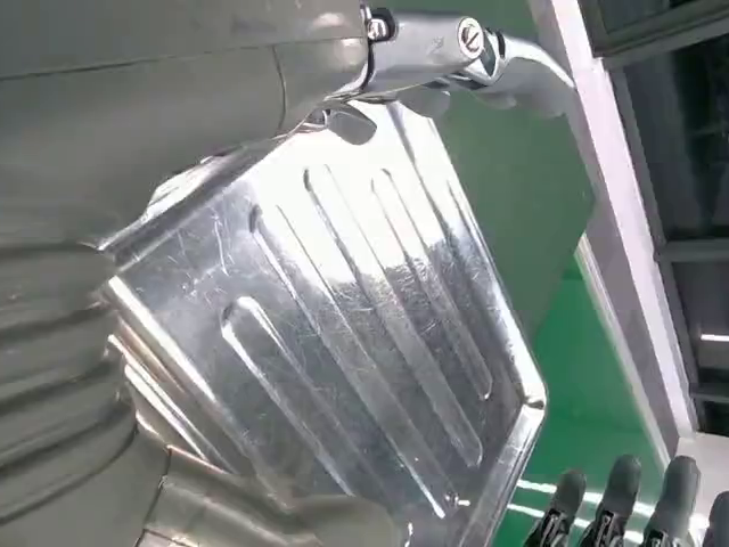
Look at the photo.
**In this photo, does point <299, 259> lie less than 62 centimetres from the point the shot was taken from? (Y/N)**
Y.

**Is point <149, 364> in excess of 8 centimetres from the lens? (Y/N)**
Y.

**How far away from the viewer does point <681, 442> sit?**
333.1 centimetres.

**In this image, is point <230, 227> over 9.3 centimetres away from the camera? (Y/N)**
Y.

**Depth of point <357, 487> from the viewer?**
27.3 centimetres.

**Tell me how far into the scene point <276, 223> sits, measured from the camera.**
24.2 centimetres.

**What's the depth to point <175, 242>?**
20.3 centimetres.

